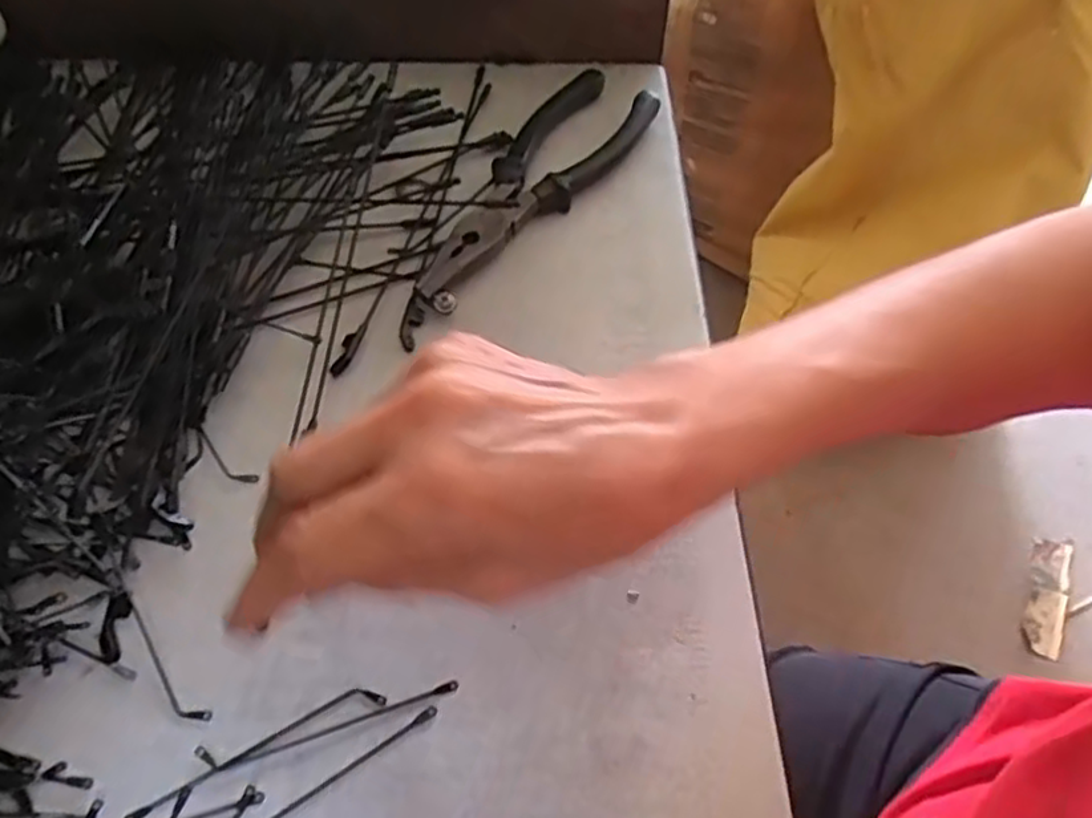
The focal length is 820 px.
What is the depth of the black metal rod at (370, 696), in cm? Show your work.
Edge pixels: (201, 775), (459, 684)
Real size across the line of sight ~ 9.2 cm
Size in the image = sqrt((459 - 201)**2 + (775 - 684)**2) = 274 px
Distance from the camera = focal length * real size / size in the image = 820 * 9.2 / 274 = 27.5 cm
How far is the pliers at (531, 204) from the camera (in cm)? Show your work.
Edge pixels: (399, 341), (649, 91)
Real size across the line of sight ~ 17.4 cm
Size in the image = sqrt((649 - 399)**2 + (341 - 91)**2) = 354 px
Distance from the camera = focal length * real size / size in the image = 820 * 17.4 / 354 = 40.3 cm
